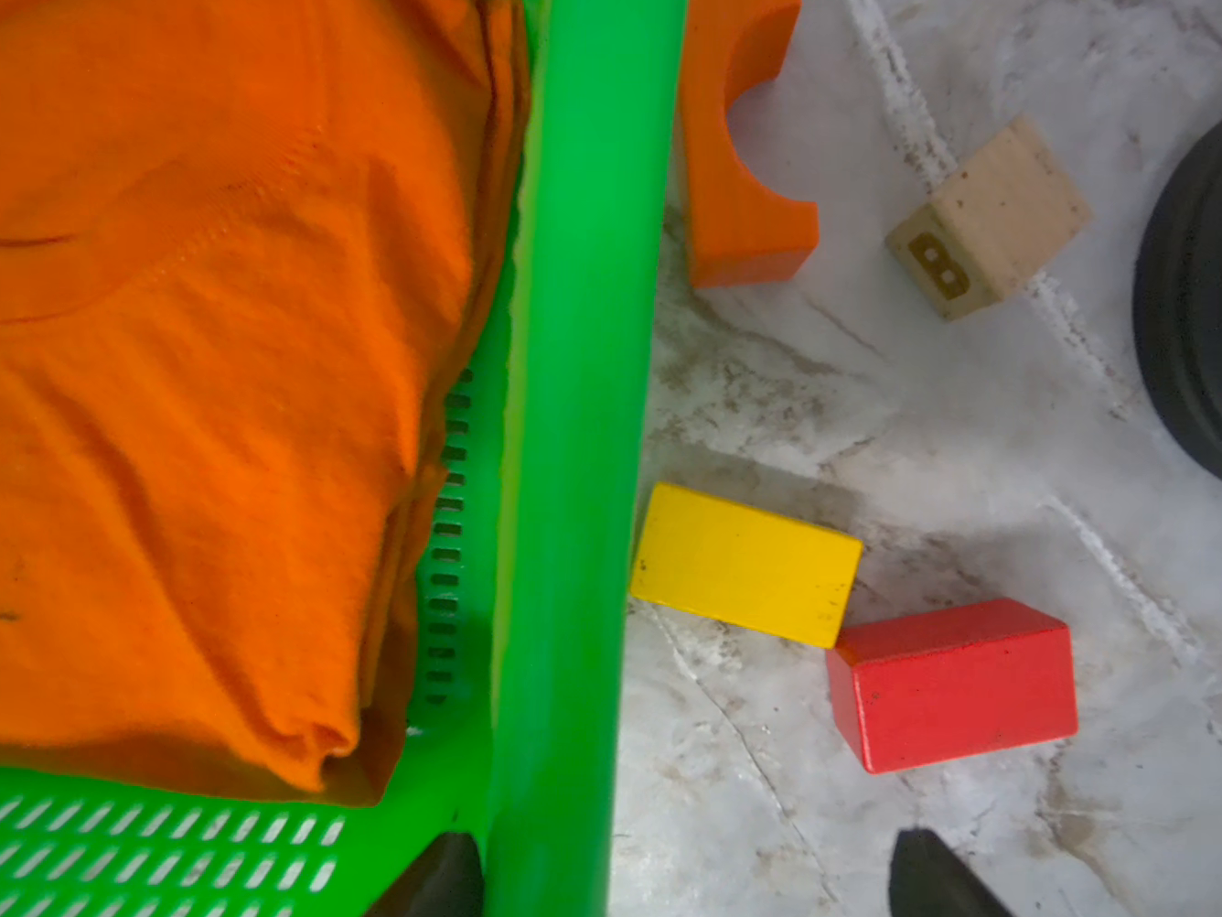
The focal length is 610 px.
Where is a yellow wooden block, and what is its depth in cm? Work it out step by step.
Location: (743, 566)
Edge pixels: (729, 624), (761, 510)
Span in pixels = √((761 − 729)² + (624 − 510)²) = 118 px
True span ≈ 3.0 cm
Depth = focal length × true span / span in pixels = 610 × 3.0 / 118 = 15.5 cm
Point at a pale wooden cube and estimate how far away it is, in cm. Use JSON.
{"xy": [990, 218], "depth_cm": 14.6}
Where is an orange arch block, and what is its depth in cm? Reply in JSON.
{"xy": [717, 201], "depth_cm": 14.2}
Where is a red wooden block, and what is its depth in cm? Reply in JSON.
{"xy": [955, 684], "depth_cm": 15.6}
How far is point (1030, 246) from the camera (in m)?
0.147
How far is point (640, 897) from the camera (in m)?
0.188
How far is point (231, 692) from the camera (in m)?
0.131
